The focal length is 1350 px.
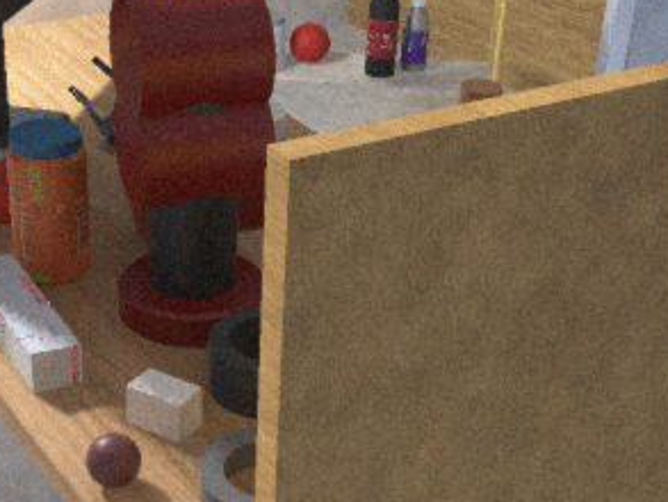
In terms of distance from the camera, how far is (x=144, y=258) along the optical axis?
1288 millimetres

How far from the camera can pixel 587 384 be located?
822 mm

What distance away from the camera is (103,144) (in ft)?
4.787

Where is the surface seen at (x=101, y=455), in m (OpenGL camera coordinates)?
(-0.176, -0.154, -0.999)

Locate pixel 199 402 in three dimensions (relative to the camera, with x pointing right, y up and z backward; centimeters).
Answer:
(-11.1, -12.4, -109.1)

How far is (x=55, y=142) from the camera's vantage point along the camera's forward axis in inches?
48.79

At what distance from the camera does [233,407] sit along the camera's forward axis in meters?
1.121

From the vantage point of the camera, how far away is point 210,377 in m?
1.139

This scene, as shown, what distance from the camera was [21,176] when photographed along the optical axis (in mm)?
1248

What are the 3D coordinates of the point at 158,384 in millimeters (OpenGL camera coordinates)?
(-144, -109, -1088)

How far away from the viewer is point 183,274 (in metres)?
1.209

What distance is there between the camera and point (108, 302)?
127.9cm
